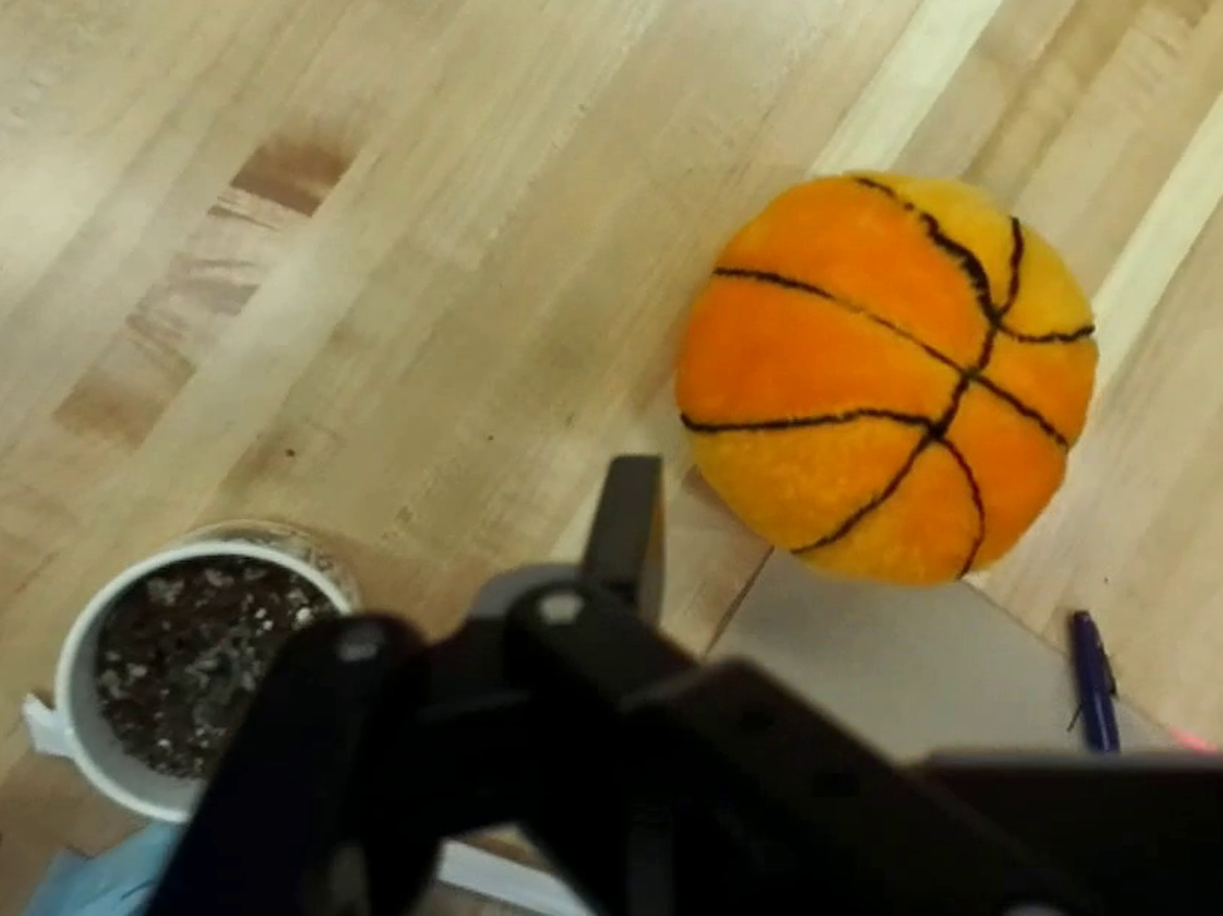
* **front-most of the dark blue pen near (1094, 687), the ball near (887, 382):** The ball.
* **dist the grey card near (869, 658) to the dark blue pen near (1094, 687):** 9.6 cm.
* **breadth of the ball near (887, 382):** 13.0 cm.
* **depth reading for the grey card near (869, 658):** 42.1 cm.
